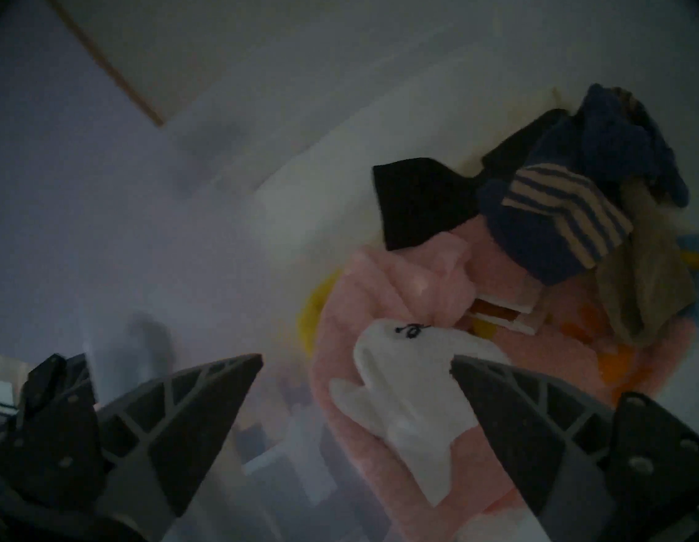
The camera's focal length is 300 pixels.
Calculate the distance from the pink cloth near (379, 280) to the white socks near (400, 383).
7.6 centimeters
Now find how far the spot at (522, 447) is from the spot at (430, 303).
14.6 centimeters
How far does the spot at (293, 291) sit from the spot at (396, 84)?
34.5 centimeters
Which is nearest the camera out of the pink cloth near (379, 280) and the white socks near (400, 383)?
The white socks
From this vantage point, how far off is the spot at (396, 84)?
43.1 centimeters
